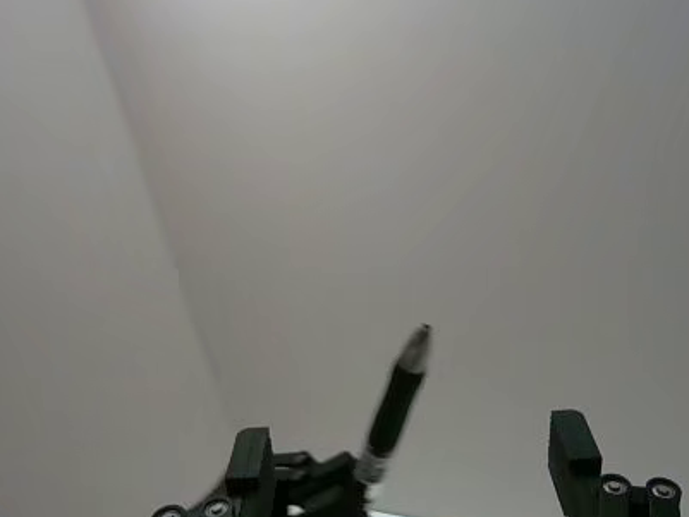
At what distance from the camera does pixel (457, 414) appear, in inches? about 25.3 in
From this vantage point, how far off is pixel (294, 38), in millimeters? about 618 mm
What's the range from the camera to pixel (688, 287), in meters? about 0.462 m
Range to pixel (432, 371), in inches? about 25.4 in
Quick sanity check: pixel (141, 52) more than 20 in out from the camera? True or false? true
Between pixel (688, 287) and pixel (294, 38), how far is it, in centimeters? about 39.6 cm
